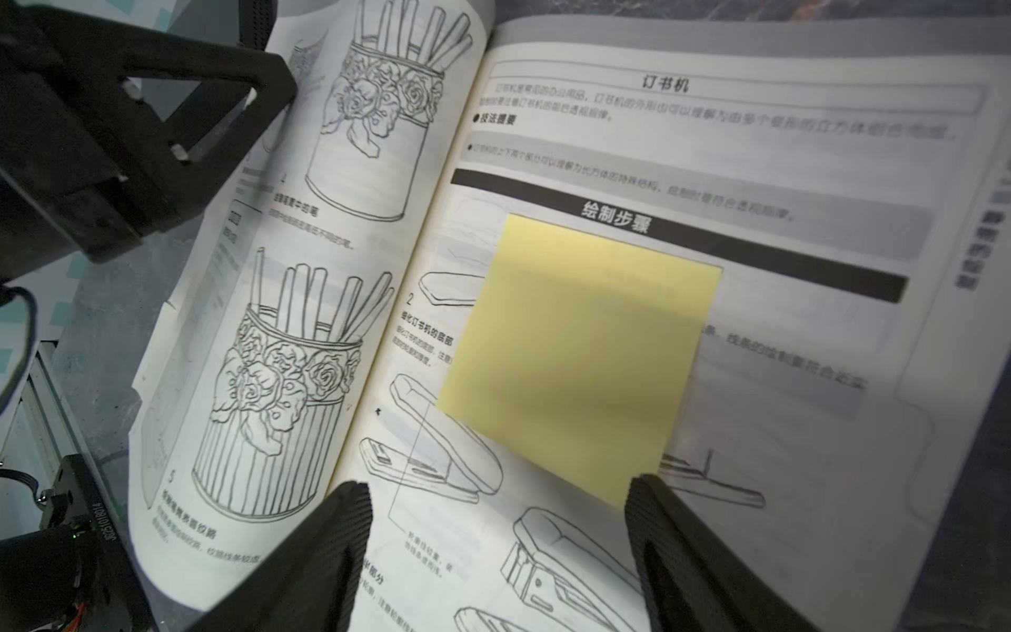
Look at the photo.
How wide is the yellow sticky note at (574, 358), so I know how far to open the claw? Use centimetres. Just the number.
8.2

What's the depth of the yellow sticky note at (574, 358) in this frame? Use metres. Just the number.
0.129

